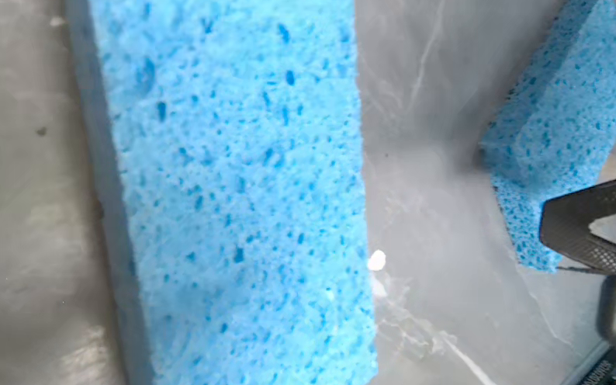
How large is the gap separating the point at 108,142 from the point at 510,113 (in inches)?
7.19

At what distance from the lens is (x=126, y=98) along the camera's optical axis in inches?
3.98

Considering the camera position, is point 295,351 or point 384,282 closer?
point 295,351

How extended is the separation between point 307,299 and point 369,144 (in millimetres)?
57

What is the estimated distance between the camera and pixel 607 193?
0.191m

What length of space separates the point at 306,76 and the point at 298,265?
0.155ft

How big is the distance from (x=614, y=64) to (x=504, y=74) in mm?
88

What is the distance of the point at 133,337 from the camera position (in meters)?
0.115

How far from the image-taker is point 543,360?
30.5cm

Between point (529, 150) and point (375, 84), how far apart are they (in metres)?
0.089

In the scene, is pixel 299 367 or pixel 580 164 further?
pixel 580 164

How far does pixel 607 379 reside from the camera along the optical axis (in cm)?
36.6

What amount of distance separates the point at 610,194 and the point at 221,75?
0.146 meters

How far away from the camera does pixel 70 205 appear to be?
0.359 ft

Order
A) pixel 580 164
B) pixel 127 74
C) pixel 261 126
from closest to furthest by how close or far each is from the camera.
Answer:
pixel 127 74 < pixel 261 126 < pixel 580 164

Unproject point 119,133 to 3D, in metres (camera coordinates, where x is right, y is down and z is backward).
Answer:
(-0.038, -0.011, -0.101)

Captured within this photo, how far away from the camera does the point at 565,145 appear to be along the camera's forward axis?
0.832ft

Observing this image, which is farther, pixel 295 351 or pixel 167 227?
pixel 295 351

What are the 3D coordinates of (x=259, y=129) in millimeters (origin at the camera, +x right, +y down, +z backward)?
(-13, -15, -127)

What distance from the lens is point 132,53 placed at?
0.101 metres

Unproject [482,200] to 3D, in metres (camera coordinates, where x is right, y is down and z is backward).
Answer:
(0.075, 0.003, -0.237)

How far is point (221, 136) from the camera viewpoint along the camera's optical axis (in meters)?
0.120

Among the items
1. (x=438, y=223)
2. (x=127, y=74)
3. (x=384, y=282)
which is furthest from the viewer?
(x=438, y=223)
